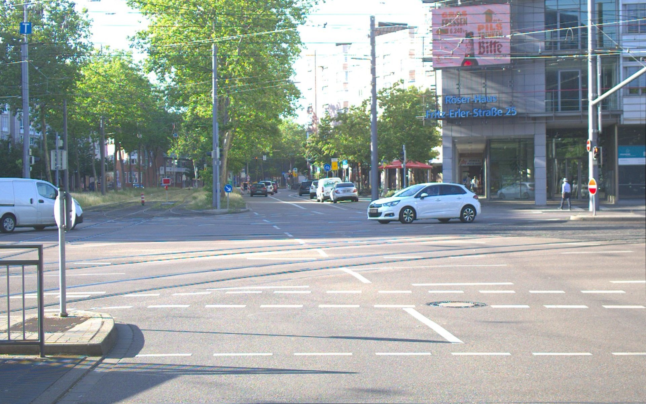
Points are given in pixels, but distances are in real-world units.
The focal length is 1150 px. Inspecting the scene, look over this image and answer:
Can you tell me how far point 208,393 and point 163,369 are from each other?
1.21 metres

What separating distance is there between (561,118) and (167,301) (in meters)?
50.1

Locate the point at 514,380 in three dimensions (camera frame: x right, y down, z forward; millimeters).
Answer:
(1500, 1403, 8908)

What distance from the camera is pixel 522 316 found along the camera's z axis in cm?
1334

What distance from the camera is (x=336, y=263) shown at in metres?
21.5

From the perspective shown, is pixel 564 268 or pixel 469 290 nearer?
pixel 469 290

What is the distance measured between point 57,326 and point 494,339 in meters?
4.36

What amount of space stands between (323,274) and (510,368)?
9.78m

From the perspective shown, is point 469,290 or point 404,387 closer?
point 404,387

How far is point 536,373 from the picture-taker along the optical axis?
9378 millimetres

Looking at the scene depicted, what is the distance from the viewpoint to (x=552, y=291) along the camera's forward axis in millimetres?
16272

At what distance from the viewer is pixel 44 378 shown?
29.3 ft

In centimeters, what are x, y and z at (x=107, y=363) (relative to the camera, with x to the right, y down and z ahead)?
(-182, 140, 982)

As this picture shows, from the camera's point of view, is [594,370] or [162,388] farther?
[594,370]

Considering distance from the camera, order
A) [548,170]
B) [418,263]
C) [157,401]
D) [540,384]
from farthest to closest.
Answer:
[548,170] > [418,263] > [540,384] > [157,401]

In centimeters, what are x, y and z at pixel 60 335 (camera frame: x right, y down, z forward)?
(-242, 127, 1074)

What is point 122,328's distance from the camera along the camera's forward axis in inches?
449

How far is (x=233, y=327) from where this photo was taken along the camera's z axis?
1240 cm

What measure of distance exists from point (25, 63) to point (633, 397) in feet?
219

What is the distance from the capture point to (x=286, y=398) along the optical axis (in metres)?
8.22

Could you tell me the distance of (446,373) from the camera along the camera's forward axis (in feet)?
30.7

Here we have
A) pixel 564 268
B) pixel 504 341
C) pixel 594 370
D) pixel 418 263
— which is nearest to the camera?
pixel 594 370

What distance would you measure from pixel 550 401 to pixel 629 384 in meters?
0.93
